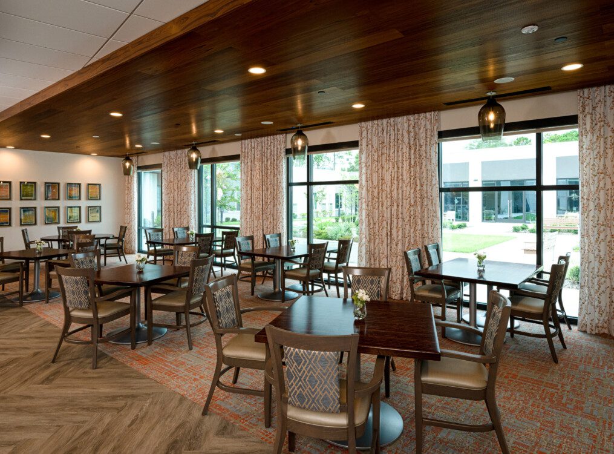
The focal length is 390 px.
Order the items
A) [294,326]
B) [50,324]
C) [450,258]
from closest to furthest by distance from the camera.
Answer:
1. [294,326]
2. [50,324]
3. [450,258]

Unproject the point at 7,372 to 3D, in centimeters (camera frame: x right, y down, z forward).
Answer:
(-282, 137, 370)

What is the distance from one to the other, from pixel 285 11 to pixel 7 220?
985 centimetres

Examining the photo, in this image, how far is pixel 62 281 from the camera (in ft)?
12.7

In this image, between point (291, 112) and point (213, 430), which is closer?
point (213, 430)

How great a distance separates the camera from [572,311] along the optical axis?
5.31m

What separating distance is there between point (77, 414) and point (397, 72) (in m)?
4.16

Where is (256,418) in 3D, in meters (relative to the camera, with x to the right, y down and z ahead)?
(-0.37, 1.42, 2.92)

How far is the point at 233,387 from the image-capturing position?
2.90m

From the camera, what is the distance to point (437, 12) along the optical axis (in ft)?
8.98

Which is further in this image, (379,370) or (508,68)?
(508,68)

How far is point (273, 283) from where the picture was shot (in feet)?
22.0

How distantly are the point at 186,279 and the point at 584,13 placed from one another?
528cm

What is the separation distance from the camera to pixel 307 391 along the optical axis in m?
2.07

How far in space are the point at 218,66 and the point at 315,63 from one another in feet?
3.07

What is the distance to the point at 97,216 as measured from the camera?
36.4 ft

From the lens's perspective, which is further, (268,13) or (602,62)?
(602,62)

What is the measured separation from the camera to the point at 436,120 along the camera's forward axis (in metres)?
5.93

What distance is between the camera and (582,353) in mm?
4125

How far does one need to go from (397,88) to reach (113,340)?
4.41m

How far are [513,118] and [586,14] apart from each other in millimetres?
2709

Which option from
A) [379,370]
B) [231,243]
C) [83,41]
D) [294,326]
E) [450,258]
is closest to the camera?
[379,370]

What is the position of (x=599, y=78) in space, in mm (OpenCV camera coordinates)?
(3251, -1653, 4363)
